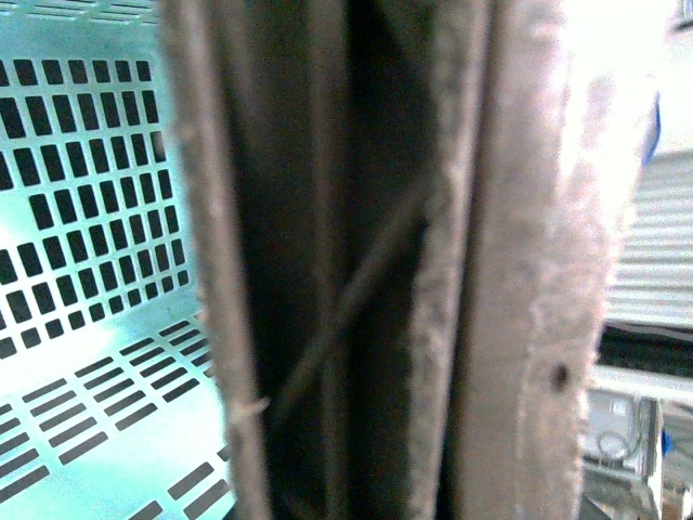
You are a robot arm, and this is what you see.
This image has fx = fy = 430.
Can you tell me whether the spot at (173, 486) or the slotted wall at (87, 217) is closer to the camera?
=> spot at (173, 486)
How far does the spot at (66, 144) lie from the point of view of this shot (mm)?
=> 249
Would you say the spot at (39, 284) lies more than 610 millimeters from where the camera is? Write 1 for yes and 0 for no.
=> 0
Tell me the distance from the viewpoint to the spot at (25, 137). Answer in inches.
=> 9.2
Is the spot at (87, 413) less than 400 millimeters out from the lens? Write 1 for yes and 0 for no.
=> 1
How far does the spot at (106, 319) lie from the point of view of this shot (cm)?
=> 29.3
